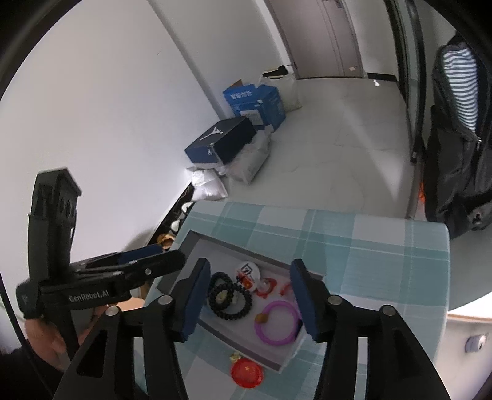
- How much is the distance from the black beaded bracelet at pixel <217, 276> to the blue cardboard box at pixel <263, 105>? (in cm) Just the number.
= 114.1
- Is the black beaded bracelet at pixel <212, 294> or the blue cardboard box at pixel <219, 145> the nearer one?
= black beaded bracelet
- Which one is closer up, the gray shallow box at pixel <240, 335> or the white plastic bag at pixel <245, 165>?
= gray shallow box
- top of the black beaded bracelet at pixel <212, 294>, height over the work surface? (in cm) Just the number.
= 3.2
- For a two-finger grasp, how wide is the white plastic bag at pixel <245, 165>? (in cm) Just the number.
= 13.6
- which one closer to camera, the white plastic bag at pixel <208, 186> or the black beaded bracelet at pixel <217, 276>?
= black beaded bracelet
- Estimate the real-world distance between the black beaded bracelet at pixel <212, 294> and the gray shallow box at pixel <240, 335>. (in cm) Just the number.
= 6.2
